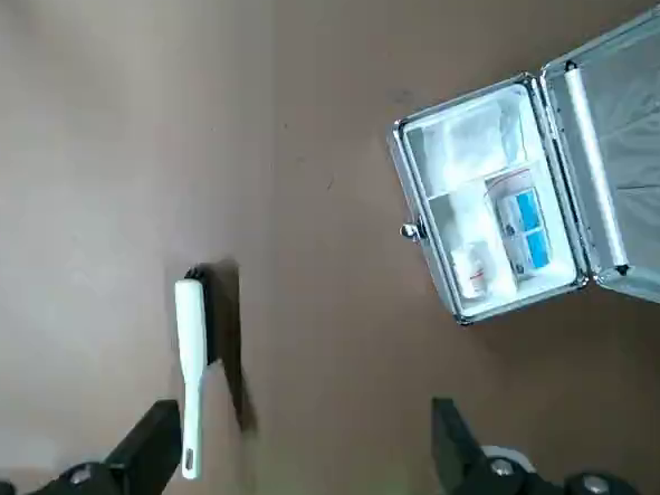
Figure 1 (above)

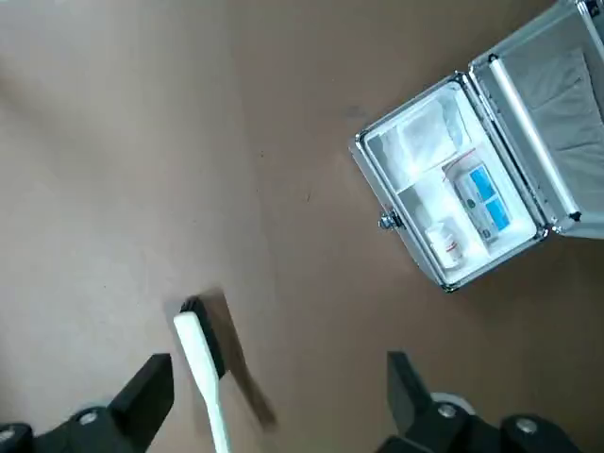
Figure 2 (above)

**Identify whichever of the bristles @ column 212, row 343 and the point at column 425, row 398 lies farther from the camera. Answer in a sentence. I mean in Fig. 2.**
Comparing the bristles @ column 212, row 343 with the point at column 425, row 398, the object at greater depth is the bristles @ column 212, row 343.

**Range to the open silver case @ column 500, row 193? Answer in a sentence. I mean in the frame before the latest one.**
The open silver case @ column 500, row 193 sits 50.4 cm from the camera.

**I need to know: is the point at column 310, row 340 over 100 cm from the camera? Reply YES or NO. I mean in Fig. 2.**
NO

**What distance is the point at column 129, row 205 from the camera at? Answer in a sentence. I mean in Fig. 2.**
The camera depth at the point at column 129, row 205 is 60.5 cm.

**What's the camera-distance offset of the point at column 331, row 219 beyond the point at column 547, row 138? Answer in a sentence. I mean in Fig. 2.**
Subtracting the depth of the point at column 547, row 138 from that of the point at column 331, row 219 gives 16.5 cm.

